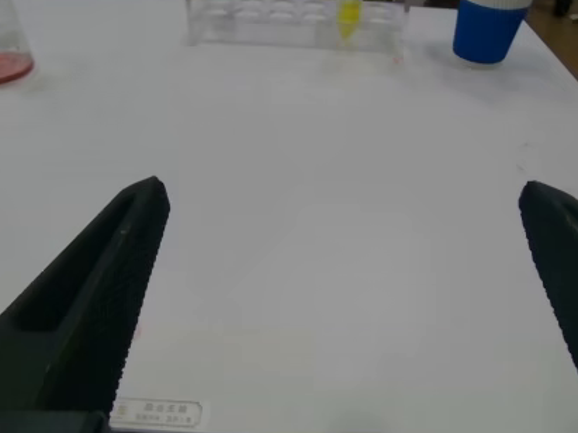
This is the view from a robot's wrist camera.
<question>Order the point at 259,82 and the point at 321,395 by distance to the camera: which is closest?</question>
<answer>the point at 321,395</answer>
<question>Distance between the point at 277,336 and the point at 259,82 please</question>
<answer>approximately 29.1cm</answer>
<question>What's the depth to the point at 525,353?</question>
<answer>approximately 24.4cm</answer>
<question>What depth does the camera see the point at 277,336 at?</question>
<answer>approximately 25.0cm</answer>
